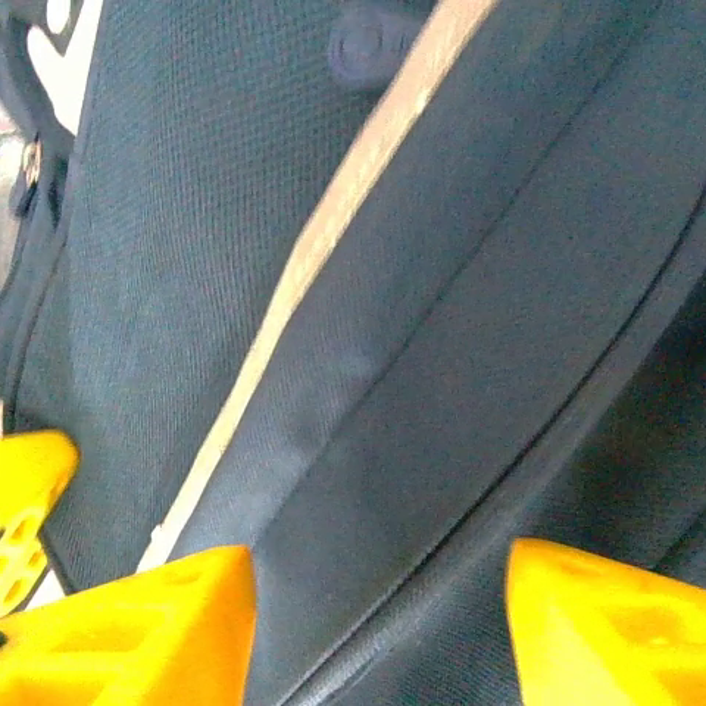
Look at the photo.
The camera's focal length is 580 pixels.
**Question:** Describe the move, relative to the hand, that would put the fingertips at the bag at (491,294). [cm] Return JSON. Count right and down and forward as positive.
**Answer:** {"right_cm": 2, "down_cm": -4, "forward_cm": 3}

